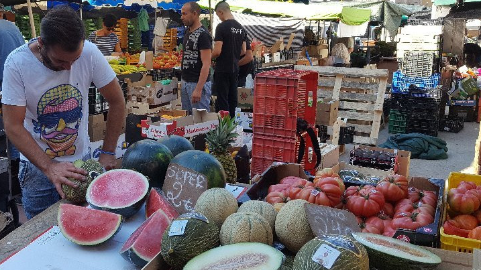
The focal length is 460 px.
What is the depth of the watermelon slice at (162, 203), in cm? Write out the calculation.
Edge pixels: (145, 213), (179, 213)
True size ≈ 17.0 cm
Apparent size = 179 - 145 = 34 px
Distance = focal length · true size / apparent size = 460 · 17.0 / 34 = 230.0 cm
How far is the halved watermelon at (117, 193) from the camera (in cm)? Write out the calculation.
Edge pixels: (90, 182), (145, 199)
True size ≈ 29.8 cm
Apparent size = √((145 - 90)² + (199 - 182)²) = 58 px
Distance = focal length · true size / apparent size = 460 · 29.8 / 58 = 236.3 cm
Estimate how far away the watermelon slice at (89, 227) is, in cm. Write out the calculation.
Edge pixels: (57, 216), (118, 229)
True size ≈ 29.8 cm
Apparent size = √((118 - 57)² + (229 - 216)²) = 62 px
Distance = focal length · true size / apparent size = 460 · 29.8 / 62 = 221.1 cm
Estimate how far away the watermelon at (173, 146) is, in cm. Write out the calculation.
Edge pixels: (157, 140), (194, 149)
True size ≈ 24.1 cm
Apparent size = √((194 - 157)² + (149 - 140)²) = 38 px
Distance = focal length · true size / apparent size = 460 · 24.1 / 38 = 291.7 cm
